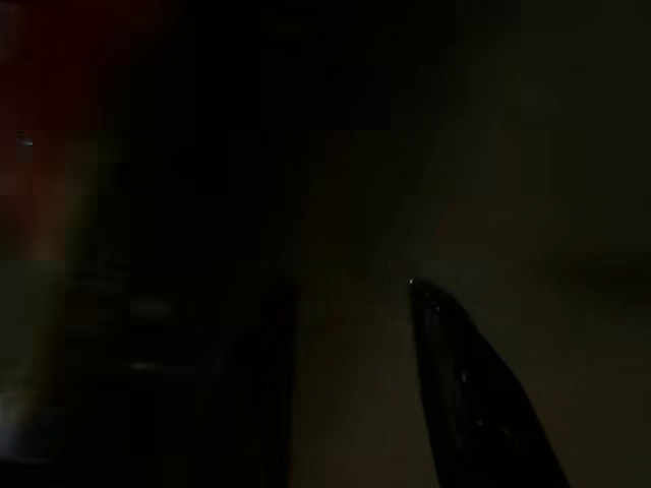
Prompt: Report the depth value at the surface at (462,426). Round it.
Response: Close to 7 cm.

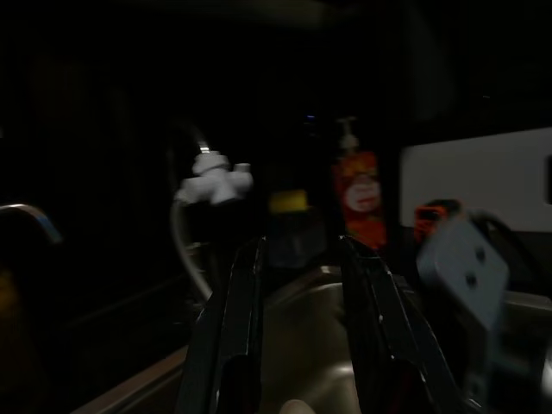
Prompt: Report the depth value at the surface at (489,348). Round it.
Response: Close to 18 cm.

